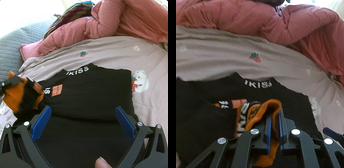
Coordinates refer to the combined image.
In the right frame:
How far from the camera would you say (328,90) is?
47.2cm

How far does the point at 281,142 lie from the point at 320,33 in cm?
62.8

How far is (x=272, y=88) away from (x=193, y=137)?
0.271 meters

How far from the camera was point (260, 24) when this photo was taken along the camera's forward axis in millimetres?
458

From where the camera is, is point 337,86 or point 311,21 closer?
point 311,21

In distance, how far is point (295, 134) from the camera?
68mm

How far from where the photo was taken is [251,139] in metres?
0.068

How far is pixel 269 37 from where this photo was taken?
0.488m

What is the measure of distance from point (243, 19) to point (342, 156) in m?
0.527

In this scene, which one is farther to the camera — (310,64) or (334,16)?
(310,64)

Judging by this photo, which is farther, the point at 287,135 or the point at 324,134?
the point at 324,134

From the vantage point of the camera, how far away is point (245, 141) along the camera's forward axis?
0.065m

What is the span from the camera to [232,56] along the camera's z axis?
1.260 feet

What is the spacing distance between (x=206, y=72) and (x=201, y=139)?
0.652ft

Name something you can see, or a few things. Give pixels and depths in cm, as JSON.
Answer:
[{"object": "pink duvet", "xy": [291, 25], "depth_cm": 45.1}]

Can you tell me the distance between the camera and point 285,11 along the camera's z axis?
458mm

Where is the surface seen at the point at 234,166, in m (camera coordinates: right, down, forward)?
(-0.016, 0.044, 0.043)

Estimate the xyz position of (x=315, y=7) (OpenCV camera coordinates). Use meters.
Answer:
(0.273, -0.412, 0.388)
